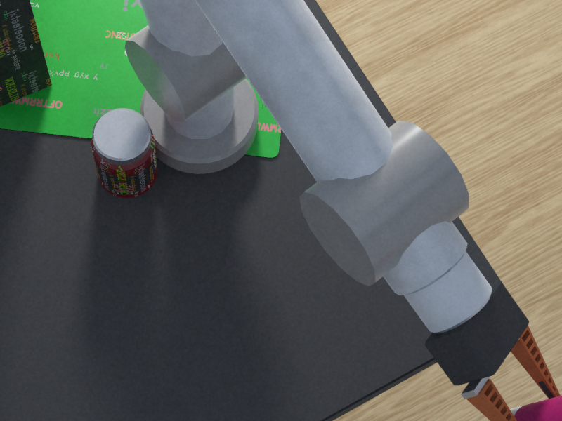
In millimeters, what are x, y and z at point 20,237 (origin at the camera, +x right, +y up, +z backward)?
(-276, -29, -1370)

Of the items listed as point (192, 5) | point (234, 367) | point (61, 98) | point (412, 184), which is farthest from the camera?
point (61, 98)

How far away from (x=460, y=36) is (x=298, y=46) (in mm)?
1395

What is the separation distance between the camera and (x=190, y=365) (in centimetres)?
132.5

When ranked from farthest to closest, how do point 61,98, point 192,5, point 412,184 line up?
point 61,98
point 192,5
point 412,184

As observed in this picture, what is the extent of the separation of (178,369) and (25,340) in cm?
16.0

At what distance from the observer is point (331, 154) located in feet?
3.45

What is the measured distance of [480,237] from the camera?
88.08 inches

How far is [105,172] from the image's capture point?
133.6cm

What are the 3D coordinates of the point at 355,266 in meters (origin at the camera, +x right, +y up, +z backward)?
(0.063, -0.047, -1.082)

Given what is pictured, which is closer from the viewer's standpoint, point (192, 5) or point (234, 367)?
point (192, 5)

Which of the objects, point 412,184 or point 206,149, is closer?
point 412,184

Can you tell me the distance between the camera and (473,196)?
7.433ft

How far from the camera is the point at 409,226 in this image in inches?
41.43

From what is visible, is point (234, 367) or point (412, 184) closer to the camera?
point (412, 184)

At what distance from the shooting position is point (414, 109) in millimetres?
2326

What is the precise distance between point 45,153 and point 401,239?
20.06 inches

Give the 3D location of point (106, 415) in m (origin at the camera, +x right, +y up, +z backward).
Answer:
(-0.176, -0.206, -1.302)

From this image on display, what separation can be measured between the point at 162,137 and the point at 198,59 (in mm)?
169

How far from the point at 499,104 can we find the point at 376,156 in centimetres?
132.8

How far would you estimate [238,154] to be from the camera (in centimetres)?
139.4

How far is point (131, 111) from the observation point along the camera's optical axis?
4.333ft

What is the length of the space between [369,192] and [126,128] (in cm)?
35.9
